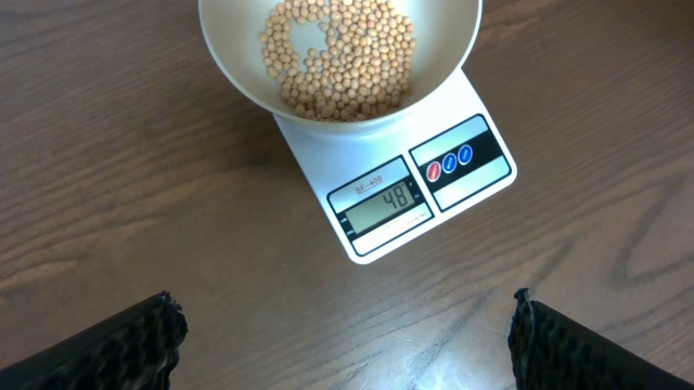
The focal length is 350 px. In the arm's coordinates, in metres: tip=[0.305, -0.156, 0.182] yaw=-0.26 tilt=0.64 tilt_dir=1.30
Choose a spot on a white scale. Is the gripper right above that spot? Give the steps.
White scale: pixel (396, 179)
Spot straight below the gripper: (346, 281)
Error right in the picture ≈ 0.037 m
Error up in the picture ≈ 0.078 m
Picture right, in the arm's axes = (cos(yaw), sin(yaw)) = (cos(-0.26), sin(-0.26)) = (0.966, -0.257)
Picture up, in the arm's axes = (-sin(yaw), cos(yaw)) = (0.257, 0.966)
Move = error right * picture right + error up * picture up = 0.037 * (0.966, -0.257) + 0.078 * (0.257, 0.966) = (0.056, 0.066) m
Target = tip + move = (0.305, -0.156) + (0.056, 0.066) = (0.361, -0.090) m
Distance to move = sqrt(0.056^2 + 0.066^2) = 0.087 m
Lined up (within 0.02 m)? 0.087 >= 0.02, so no
